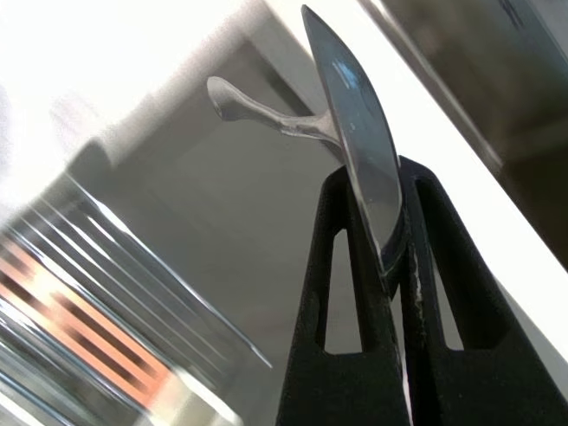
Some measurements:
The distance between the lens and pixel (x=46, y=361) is 21 in.
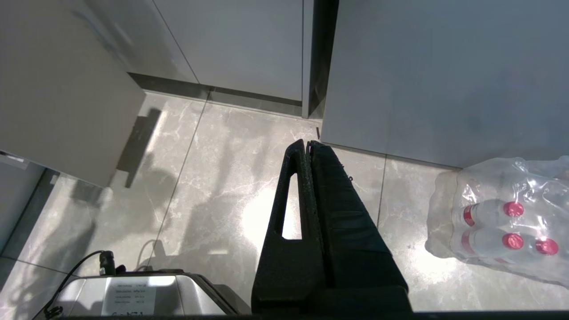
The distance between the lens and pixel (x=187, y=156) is 35 in.
